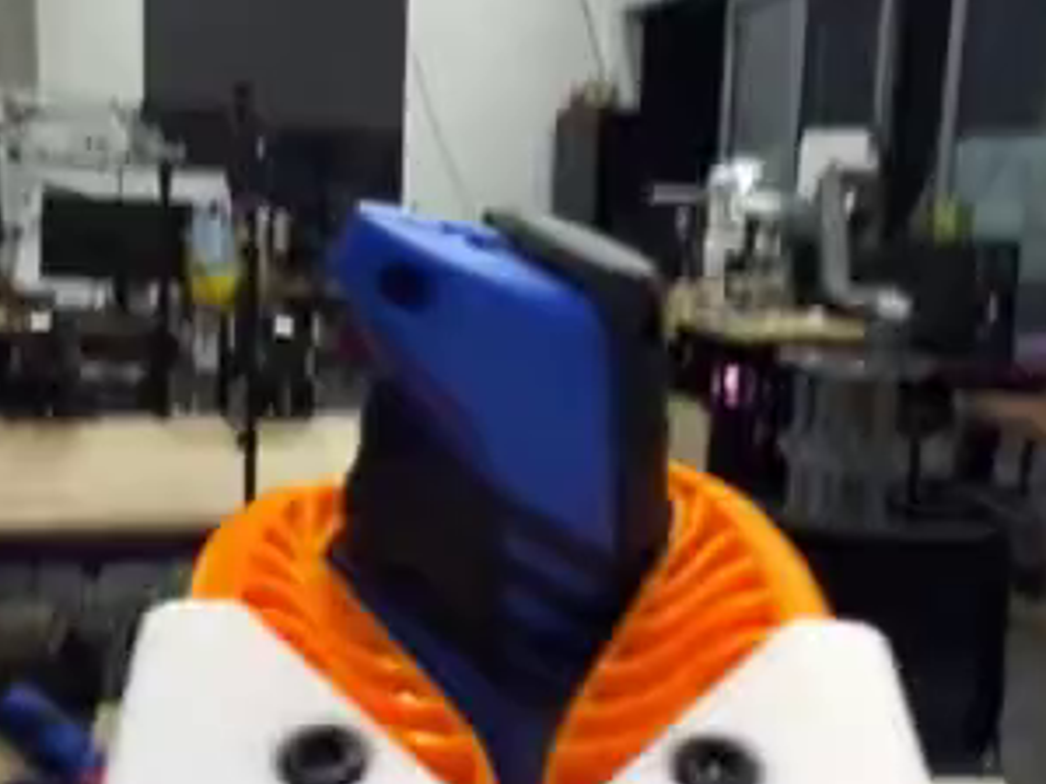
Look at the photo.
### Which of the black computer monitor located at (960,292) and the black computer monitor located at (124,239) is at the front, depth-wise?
the black computer monitor located at (960,292)

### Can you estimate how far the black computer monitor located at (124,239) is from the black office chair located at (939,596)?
about 391.4 cm

